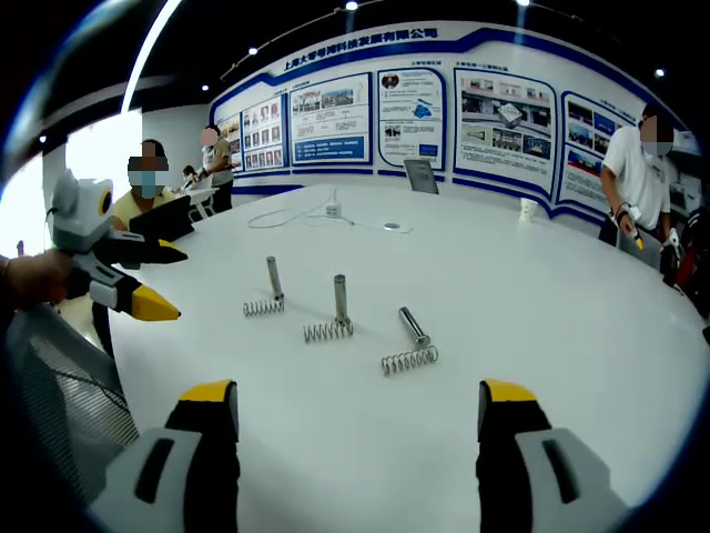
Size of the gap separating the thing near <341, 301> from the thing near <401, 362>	2.6 inches
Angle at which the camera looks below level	28°
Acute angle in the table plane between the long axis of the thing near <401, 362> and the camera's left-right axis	14°
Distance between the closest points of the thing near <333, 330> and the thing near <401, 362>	1.9 inches
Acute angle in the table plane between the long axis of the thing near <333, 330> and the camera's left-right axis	11°
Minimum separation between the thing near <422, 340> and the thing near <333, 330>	2.1 inches
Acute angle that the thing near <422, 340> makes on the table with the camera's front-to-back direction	13°
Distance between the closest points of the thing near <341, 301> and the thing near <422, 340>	2.2 inches
